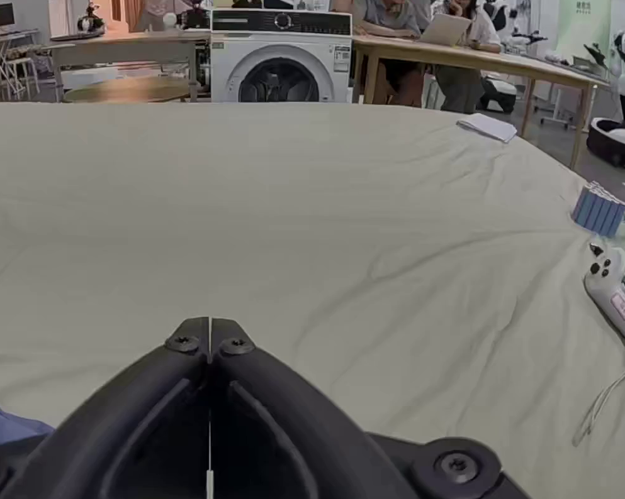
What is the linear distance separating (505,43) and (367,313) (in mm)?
4354

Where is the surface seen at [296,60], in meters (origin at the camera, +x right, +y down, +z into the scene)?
(-0.037, -0.745, 1.297)

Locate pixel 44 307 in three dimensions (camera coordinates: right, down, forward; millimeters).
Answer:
(-231, 66, 258)

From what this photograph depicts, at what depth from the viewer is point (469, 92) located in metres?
2.041

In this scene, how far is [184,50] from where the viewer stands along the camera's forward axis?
133.0cm

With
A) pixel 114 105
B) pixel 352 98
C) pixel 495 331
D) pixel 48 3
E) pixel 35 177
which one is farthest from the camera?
pixel 48 3

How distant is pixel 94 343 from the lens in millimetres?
248

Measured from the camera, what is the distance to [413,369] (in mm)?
287

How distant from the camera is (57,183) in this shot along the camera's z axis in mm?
427

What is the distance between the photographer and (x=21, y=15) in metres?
3.437

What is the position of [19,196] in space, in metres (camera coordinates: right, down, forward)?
(-0.405, -0.056, 0.380)

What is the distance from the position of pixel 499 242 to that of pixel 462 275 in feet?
0.350

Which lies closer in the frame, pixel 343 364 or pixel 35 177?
pixel 343 364

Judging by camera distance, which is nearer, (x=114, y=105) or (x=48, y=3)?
(x=114, y=105)

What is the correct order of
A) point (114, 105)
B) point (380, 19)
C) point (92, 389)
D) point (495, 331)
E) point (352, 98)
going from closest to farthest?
1. point (92, 389)
2. point (495, 331)
3. point (114, 105)
4. point (352, 98)
5. point (380, 19)

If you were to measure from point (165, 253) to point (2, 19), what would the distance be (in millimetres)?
5818

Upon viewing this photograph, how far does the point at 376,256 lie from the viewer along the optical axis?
0.404 m

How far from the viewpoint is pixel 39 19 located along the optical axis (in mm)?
3585

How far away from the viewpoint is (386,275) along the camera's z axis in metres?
0.378

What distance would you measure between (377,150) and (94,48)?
134.6 centimetres

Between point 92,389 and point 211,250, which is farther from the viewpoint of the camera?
point 211,250

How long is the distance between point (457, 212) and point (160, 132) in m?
0.575

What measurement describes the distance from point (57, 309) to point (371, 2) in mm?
2305
